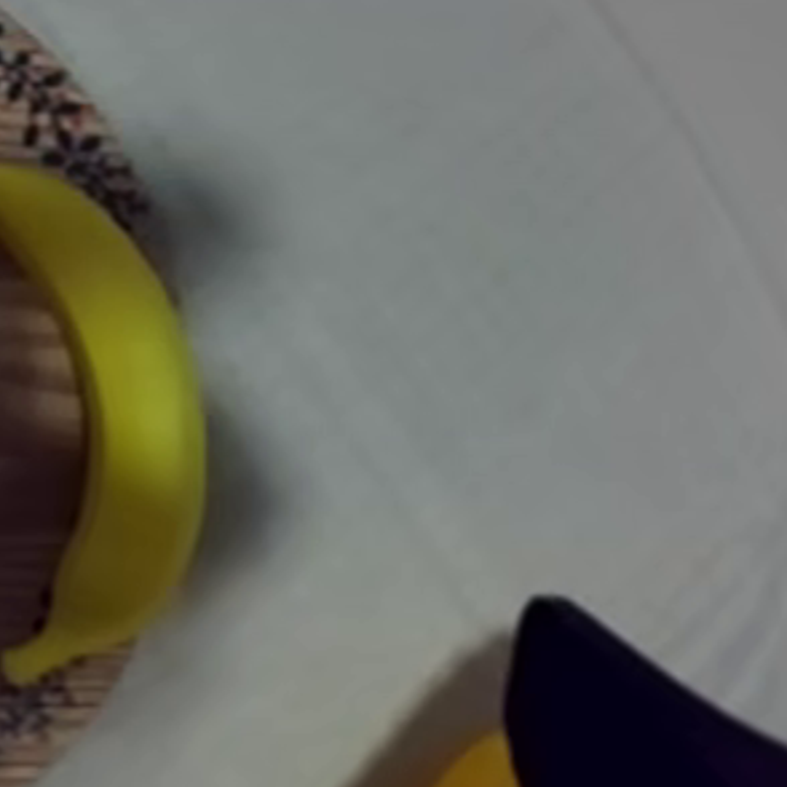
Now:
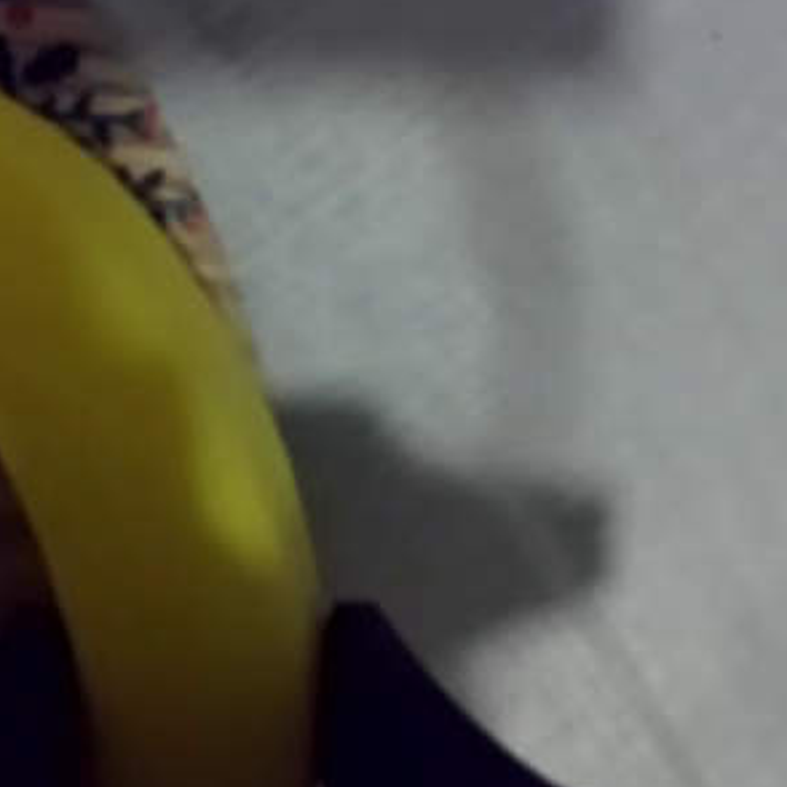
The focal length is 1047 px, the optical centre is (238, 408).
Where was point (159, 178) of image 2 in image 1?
[131, 192]
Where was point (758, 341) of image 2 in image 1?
[428, 290]
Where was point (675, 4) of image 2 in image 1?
[374, 126]
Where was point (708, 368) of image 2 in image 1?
[398, 302]
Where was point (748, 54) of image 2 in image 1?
[416, 150]
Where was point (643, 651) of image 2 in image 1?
[378, 450]
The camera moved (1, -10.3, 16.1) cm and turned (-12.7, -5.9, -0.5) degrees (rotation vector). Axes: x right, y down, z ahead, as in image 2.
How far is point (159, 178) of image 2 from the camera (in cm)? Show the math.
Same point in image 1: (131, 192)
Lens distortion: small
With the camera's turn undone = (131, 192) rotated by (12.7, 5.9, 0.5) degrees = (239, -65)
Disparity in y = -65 - 178 = -243 px
Pixels from centre = -65 - 408 = -473 px
Depth = (focal length * move down - pixels from centre * move ahead) / disparity = (1047 * (-10.3) - (-473) * 16.1) / (-243) = (-10784.1 - (-7615.3)) / (-243) = -3168.8 / (-243) = 13.0 cm
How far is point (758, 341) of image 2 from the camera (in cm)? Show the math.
Same point in image 1: (428, 290)
Lens distortion: too large to triangulate
Estimated depth ~ 16.7 cm
